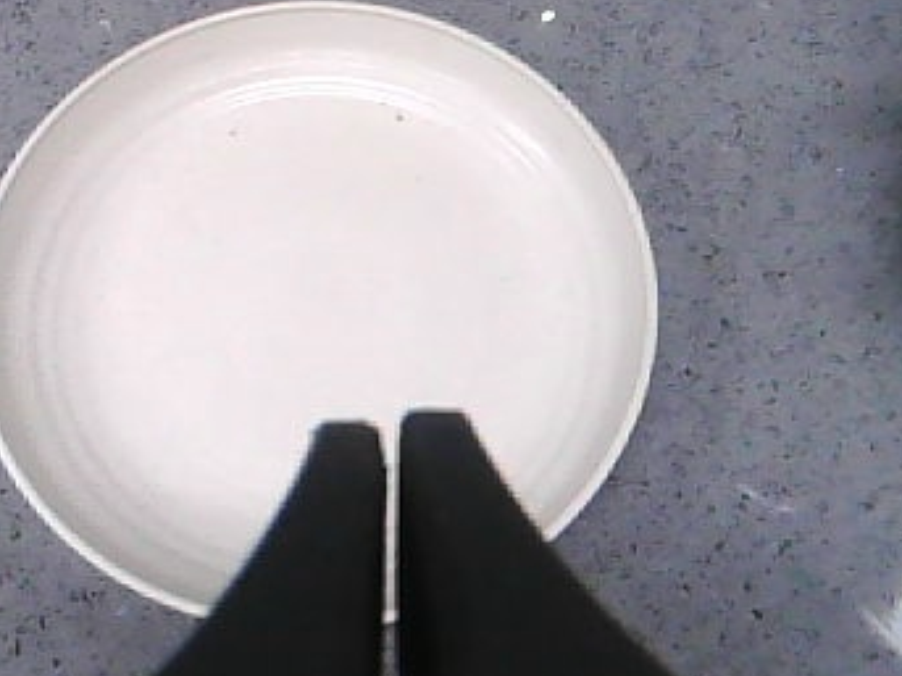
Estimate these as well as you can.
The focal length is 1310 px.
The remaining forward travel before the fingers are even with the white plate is 27.0 centimeters.
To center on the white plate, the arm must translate left.
